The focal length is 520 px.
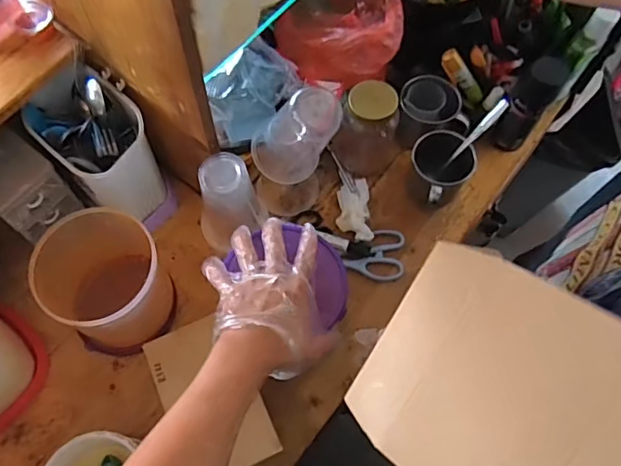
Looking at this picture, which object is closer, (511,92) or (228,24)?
(228,24)

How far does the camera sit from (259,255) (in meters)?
0.571

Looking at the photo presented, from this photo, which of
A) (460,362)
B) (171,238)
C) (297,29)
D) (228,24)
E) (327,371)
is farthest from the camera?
(297,29)

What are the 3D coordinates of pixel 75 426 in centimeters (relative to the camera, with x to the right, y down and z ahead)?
(-30.4, 24.9, 63.0)

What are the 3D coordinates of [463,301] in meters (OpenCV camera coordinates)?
(0.120, 0.057, 0.424)

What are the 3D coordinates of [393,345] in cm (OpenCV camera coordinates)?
(6.8, 9.6, 43.8)

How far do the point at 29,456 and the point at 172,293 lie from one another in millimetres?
271

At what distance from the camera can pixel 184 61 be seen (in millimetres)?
490

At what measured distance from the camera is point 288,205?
2.519 feet

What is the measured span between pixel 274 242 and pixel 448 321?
220 mm

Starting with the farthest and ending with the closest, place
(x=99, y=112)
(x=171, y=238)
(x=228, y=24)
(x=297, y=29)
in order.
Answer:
(x=297, y=29)
(x=171, y=238)
(x=99, y=112)
(x=228, y=24)

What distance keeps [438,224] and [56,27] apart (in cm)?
56.8

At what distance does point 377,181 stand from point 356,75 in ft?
0.515

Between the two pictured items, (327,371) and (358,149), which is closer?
(327,371)

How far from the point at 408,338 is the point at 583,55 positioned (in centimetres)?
54.9

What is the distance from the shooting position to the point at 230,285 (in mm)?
543

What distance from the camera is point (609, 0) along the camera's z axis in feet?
1.370

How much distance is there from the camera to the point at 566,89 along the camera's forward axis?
84.8cm

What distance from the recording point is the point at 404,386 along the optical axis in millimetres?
423

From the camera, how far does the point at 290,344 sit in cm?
48.3

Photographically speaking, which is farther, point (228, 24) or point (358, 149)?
point (358, 149)

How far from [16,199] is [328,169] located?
0.434m

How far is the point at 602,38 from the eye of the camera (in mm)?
747
